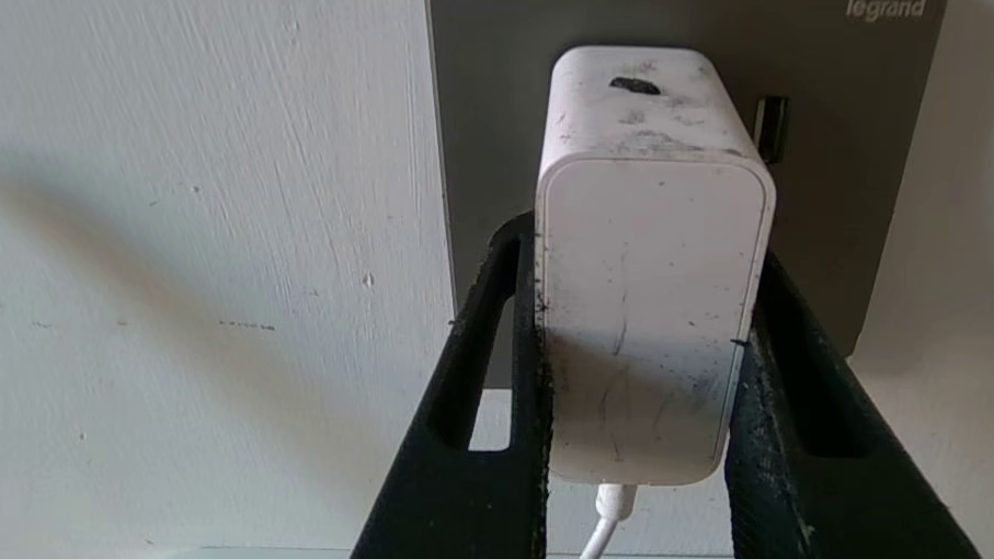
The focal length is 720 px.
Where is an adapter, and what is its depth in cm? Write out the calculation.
Position in the image: (652, 305)
Edge pixels: (536, 262), (760, 270)
Span in the image = √((760 − 536)² + (270 − 262)²) = 224 px
Actual span ≈ 2.9 cm
Distance = focal length × actual span / span in the image = 720 × 2.9 / 224 = 9.3 cm
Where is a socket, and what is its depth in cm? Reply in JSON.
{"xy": [499, 53], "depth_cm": 12.2}
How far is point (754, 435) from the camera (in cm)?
9.1
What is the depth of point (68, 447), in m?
0.180
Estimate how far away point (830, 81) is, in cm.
12.4
